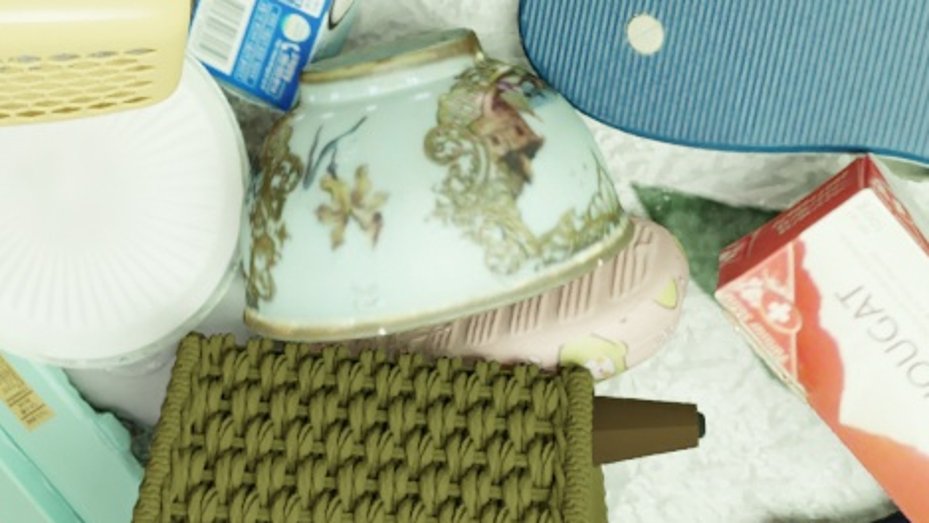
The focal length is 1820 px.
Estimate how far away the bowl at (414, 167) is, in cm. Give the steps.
Edges: (247, 221), (630, 219)
Real size ≈ 15.2 cm
Apparent size = sqrt((630 - 247)^2 + (221 - 219)^2) = 383 px
Distance = focal length * real size / apparent size = 1820 * 15.2 / 383 = 72.2 cm
